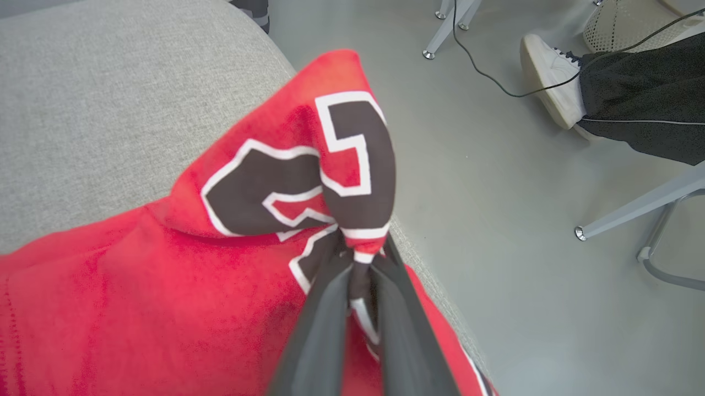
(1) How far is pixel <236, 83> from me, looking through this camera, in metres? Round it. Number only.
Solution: 0.23
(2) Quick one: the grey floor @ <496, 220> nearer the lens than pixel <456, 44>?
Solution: Yes
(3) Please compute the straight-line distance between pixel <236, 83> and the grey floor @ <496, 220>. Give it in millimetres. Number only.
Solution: 769
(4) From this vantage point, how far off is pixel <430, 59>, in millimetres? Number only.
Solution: 1031
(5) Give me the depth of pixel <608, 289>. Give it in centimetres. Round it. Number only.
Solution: 73
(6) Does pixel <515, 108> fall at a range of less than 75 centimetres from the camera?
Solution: No
